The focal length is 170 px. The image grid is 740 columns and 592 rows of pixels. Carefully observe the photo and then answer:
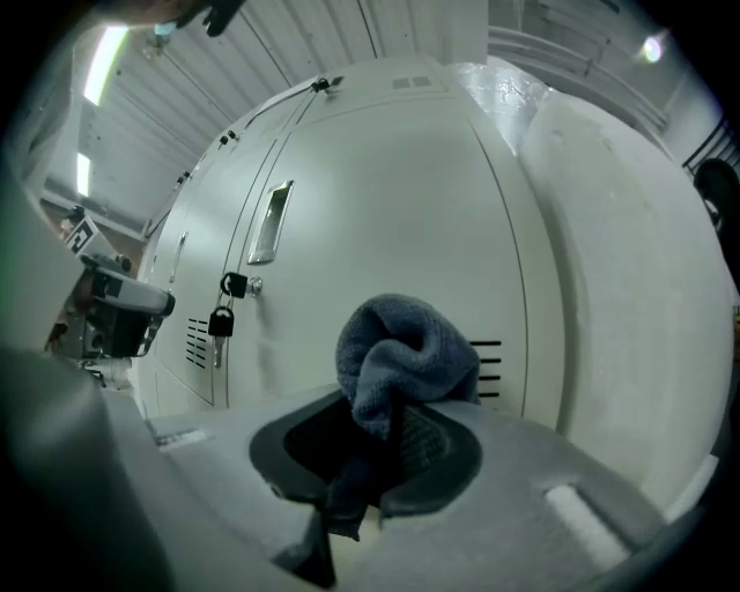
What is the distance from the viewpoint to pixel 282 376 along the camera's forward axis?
128mm

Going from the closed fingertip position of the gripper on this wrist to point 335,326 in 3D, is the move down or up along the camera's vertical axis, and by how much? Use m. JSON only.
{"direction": "up", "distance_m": 0.030}

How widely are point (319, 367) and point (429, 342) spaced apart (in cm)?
8.7

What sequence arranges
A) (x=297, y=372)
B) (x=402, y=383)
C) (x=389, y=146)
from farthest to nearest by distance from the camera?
(x=389, y=146)
(x=297, y=372)
(x=402, y=383)

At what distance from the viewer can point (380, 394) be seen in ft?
0.236

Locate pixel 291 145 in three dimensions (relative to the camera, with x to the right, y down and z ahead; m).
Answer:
(-0.121, -0.231, 0.204)

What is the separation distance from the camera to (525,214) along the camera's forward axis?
105 millimetres

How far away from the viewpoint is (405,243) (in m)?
0.125

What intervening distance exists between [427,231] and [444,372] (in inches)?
3.84

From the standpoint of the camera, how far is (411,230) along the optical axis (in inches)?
4.95

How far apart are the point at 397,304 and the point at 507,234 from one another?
0.334 ft

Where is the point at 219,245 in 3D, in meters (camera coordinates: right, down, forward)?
(-0.212, -0.070, 0.194)

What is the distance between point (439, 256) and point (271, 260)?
0.497ft

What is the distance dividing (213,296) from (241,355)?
9.5 centimetres

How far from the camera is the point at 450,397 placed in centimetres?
7.9

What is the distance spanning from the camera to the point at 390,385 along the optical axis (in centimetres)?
7.2

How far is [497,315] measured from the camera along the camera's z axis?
0.099 m

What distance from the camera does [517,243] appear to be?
0.103 metres

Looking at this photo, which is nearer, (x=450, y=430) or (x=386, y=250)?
(x=450, y=430)

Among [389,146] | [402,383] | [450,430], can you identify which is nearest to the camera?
[450,430]

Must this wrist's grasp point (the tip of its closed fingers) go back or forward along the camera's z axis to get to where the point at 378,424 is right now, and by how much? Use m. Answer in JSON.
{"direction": "back", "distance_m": 0.032}

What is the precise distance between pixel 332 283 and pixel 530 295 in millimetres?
144

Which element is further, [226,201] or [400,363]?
[226,201]

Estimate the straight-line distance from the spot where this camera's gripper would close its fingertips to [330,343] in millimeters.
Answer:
33

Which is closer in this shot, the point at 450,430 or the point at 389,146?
the point at 450,430

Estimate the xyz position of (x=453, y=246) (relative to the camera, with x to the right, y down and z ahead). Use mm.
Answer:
(59, -35, 115)

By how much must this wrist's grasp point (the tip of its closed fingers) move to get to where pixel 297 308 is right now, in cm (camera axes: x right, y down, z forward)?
(-5.3, -4.3, 3.0)
